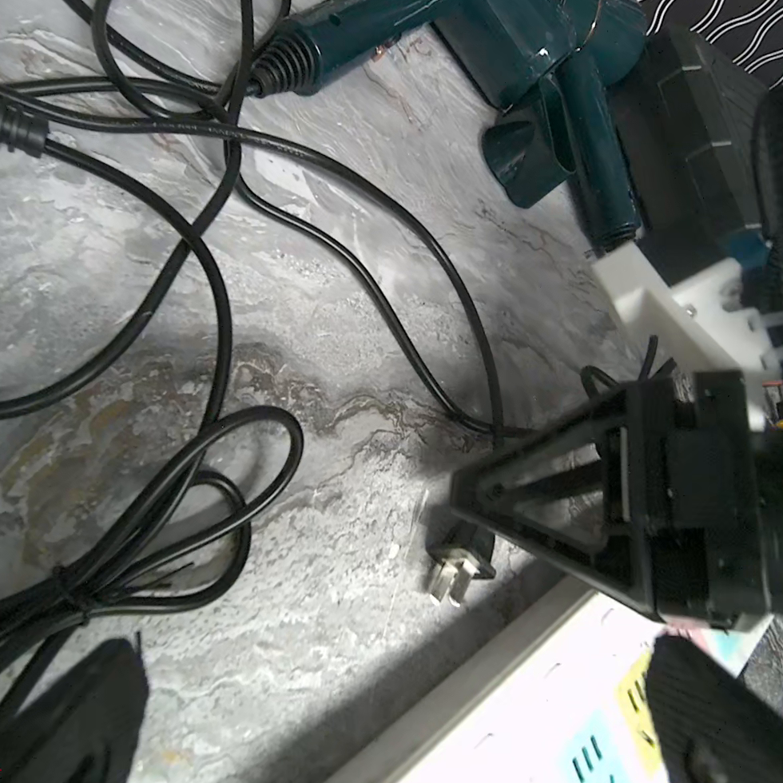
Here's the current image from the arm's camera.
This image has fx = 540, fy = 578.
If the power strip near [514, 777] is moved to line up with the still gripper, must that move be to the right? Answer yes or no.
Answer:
No.
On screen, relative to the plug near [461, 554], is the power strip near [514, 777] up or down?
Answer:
down
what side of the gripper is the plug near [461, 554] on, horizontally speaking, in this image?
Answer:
right
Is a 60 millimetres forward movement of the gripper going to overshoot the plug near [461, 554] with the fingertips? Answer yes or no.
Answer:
No.
